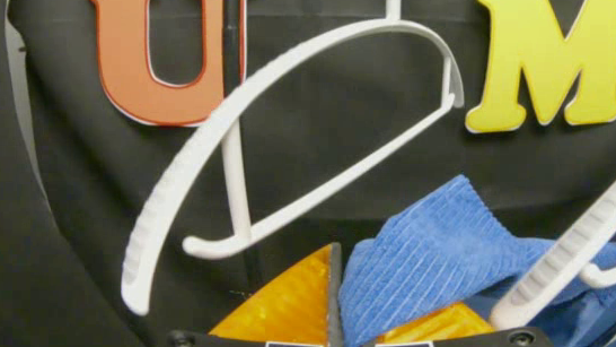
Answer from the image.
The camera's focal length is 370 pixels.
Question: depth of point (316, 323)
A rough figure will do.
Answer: In camera coordinates, point (316, 323) has a depth of 10 cm.

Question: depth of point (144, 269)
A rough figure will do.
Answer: In camera coordinates, point (144, 269) has a depth of 9 cm.

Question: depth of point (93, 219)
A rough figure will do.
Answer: In camera coordinates, point (93, 219) has a depth of 64 cm.

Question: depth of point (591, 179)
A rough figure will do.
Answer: In camera coordinates, point (591, 179) has a depth of 54 cm.

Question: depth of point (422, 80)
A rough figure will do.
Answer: In camera coordinates, point (422, 80) has a depth of 48 cm.

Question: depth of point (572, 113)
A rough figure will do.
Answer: In camera coordinates, point (572, 113) has a depth of 49 cm.

